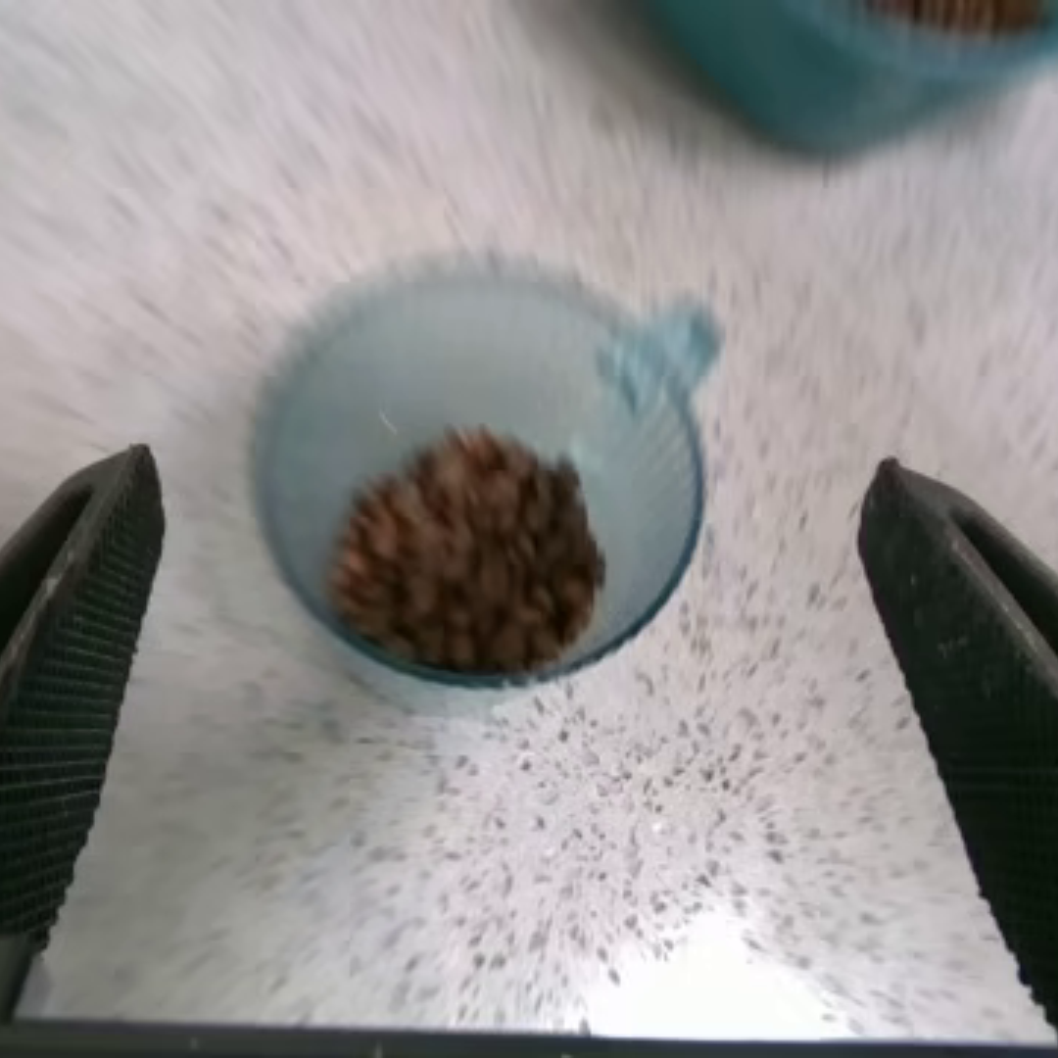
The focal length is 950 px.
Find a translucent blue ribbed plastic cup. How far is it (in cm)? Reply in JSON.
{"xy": [474, 342], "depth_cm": 21.1}
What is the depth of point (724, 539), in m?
0.286
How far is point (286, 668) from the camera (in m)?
0.269
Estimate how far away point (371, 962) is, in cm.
24.7
